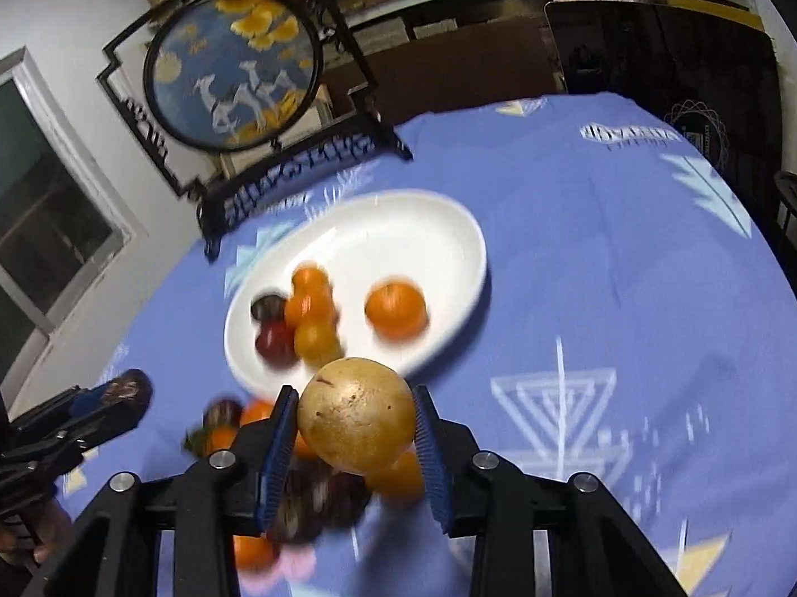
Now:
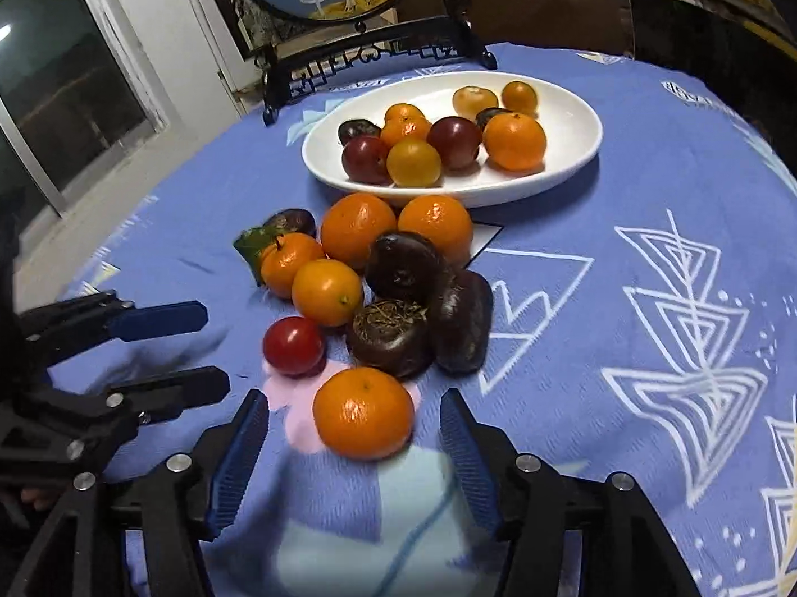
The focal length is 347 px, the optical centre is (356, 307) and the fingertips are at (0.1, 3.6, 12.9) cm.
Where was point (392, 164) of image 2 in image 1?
[298, 347]
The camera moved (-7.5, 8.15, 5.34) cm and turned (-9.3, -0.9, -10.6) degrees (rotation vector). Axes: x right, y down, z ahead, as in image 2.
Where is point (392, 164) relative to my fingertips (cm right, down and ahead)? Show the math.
In image 1: (298, 347)
Lens distortion: too large to triangulate
Depth ~ 21.6 cm
Right of the camera ~ 2.5 cm
Down from the camera ~ -9.5 cm
Offset = (right, down, depth) - fingertips = (2.5, -9.5, 21.6) - (0.1, 3.6, 12.9) = (2.4, -13.1, 8.7) cm
If I closed now, would that point be between the fingertips? no
